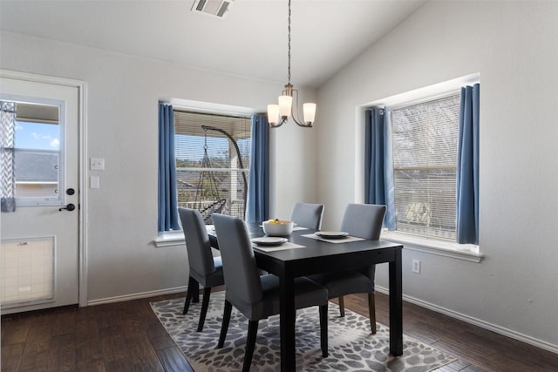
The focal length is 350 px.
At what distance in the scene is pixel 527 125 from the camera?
94.7 inches

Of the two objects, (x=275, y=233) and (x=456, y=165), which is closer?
(x=275, y=233)

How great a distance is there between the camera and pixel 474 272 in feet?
8.99

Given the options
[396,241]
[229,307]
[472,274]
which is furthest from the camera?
[396,241]

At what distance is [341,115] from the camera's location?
402 centimetres

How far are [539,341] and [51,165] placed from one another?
12.9ft

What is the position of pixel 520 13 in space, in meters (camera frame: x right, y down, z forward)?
(1.68, -1.20, 2.44)

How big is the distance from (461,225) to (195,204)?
2684mm

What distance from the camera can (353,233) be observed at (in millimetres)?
2850

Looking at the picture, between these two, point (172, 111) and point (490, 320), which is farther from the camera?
point (172, 111)

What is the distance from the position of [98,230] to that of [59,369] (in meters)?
1.34

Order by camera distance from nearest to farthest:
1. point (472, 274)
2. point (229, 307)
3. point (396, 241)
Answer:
point (229, 307), point (472, 274), point (396, 241)

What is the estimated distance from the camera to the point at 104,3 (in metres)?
2.70

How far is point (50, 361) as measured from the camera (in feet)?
7.07

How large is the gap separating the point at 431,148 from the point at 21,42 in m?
3.66

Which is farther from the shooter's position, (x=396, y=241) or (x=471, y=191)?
(x=396, y=241)

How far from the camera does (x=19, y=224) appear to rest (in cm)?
287

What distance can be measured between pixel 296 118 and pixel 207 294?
2.49 meters

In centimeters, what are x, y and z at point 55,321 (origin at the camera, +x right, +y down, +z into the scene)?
(-176, 107, 277)

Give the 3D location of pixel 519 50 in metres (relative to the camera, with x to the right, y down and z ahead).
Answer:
(1.67, -0.95, 2.44)

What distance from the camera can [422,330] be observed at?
2.62m

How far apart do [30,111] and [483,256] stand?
12.5 feet

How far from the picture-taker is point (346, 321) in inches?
110
